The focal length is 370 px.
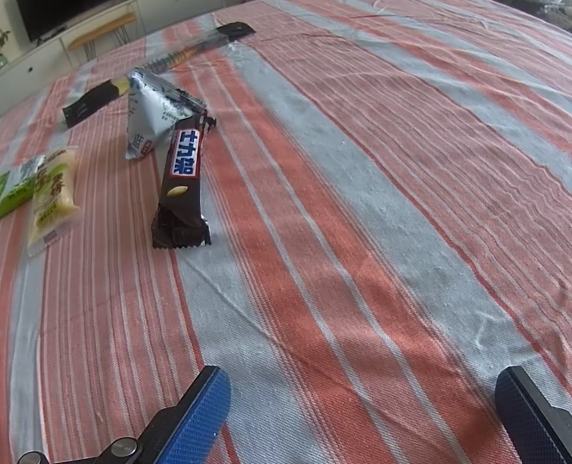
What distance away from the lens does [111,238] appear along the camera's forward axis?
0.594 feet

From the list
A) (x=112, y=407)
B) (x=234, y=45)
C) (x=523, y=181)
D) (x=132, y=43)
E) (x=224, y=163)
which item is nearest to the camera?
(x=112, y=407)

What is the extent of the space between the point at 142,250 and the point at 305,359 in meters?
0.098

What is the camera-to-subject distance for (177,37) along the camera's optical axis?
43.7 cm

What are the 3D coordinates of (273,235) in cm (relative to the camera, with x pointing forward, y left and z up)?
(15.9, 0.6, -0.1)

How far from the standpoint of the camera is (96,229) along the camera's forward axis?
190 mm

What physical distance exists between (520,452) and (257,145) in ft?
0.632

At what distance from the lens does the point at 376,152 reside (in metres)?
0.187

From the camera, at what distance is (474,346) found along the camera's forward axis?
0.356 feet

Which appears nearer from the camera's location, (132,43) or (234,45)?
(234,45)

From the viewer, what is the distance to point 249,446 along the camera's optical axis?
0.334 feet

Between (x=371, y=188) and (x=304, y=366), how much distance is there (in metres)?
0.090

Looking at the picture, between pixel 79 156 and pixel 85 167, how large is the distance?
2.8 cm

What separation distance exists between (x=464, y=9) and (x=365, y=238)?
440 mm

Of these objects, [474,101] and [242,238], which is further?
[474,101]

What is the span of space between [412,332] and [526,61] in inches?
11.79

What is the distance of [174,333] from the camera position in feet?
0.443

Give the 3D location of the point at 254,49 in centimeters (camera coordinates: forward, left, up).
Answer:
(33.1, 3.8, 17.9)

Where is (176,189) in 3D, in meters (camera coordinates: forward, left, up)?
(0.166, 0.051, 0.020)

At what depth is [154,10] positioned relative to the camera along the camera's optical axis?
2167 mm

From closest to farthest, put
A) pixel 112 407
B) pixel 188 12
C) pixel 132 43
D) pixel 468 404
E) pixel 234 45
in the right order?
pixel 468 404 < pixel 112 407 < pixel 234 45 < pixel 132 43 < pixel 188 12

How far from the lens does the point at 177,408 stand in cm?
8.8

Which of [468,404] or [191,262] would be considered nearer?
[468,404]
